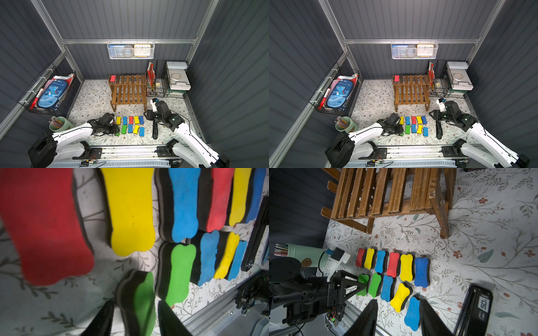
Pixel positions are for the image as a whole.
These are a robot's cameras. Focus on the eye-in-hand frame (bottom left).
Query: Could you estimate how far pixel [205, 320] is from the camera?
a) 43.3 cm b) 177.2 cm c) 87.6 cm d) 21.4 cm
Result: d) 21.4 cm
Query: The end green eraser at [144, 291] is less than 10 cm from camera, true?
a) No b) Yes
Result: b) Yes
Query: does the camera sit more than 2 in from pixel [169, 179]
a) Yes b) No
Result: a) Yes
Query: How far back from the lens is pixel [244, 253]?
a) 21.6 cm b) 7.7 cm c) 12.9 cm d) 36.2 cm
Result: a) 21.6 cm
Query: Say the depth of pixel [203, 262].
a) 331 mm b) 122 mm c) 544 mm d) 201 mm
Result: b) 122 mm
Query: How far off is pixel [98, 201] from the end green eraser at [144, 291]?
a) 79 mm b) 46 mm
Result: a) 79 mm
